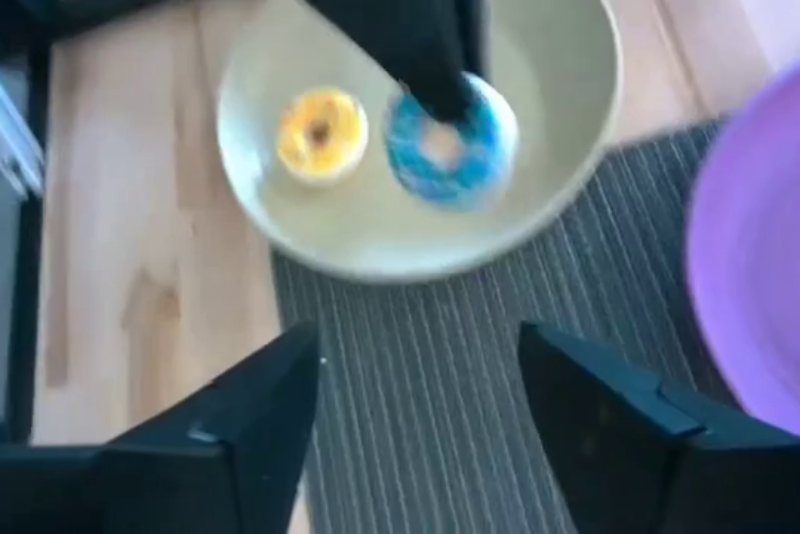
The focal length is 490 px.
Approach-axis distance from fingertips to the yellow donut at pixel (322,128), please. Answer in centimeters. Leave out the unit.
15.7

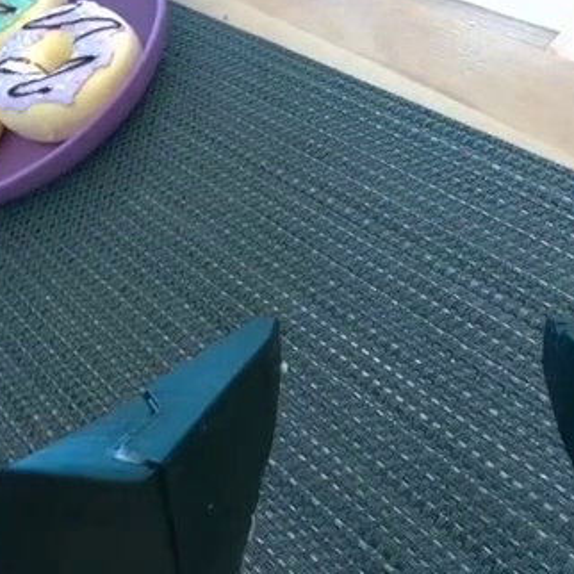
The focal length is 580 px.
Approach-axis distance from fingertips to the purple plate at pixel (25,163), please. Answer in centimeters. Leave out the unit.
20.3

